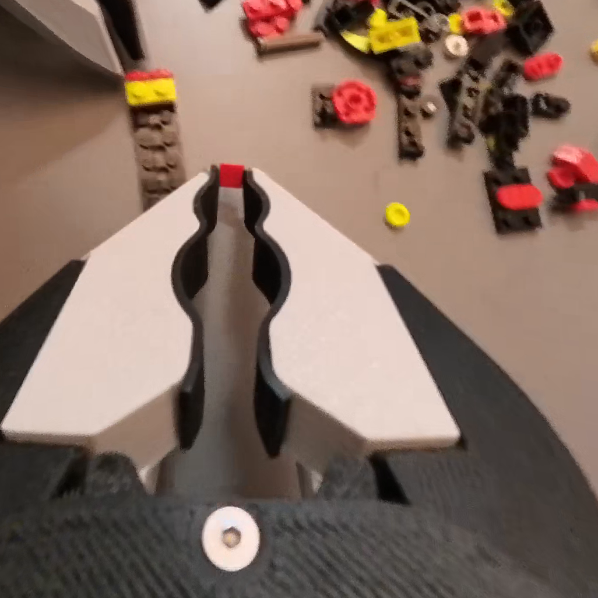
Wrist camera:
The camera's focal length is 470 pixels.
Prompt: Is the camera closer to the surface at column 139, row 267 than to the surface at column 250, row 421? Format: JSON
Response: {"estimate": true}

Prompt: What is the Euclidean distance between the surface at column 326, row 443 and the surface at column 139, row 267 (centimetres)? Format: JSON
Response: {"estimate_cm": 4.7}

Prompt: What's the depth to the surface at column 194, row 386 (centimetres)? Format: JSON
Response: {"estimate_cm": 7.4}

